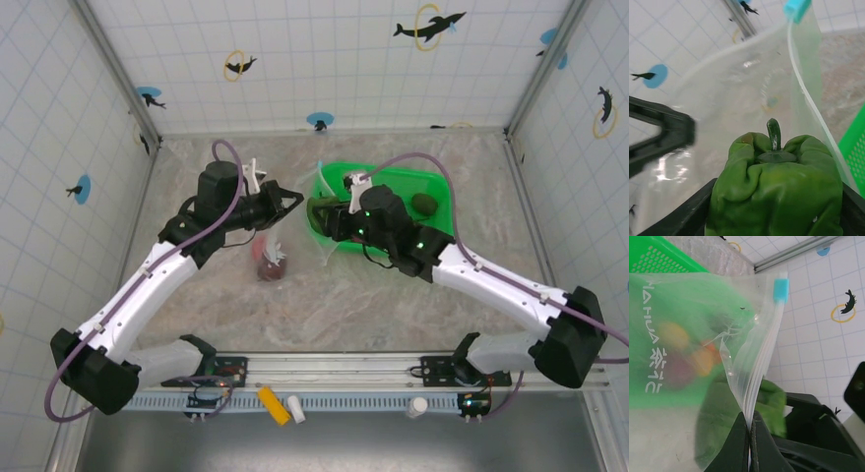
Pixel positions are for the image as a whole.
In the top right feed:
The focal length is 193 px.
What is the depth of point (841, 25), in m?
0.578
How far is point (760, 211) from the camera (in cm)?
6.9
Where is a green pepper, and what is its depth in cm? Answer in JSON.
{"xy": [774, 192], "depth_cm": 6.9}
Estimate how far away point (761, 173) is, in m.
0.077
